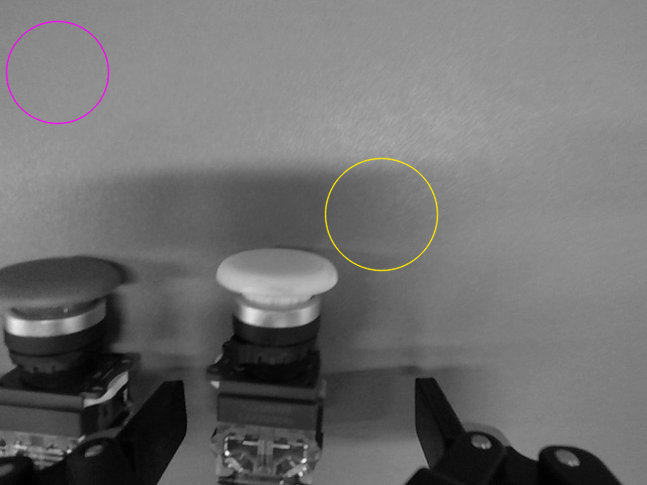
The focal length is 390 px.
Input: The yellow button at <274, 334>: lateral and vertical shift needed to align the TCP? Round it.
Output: Left: 1cm, then up: 3cm.
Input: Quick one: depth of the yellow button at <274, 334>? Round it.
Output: 13cm.
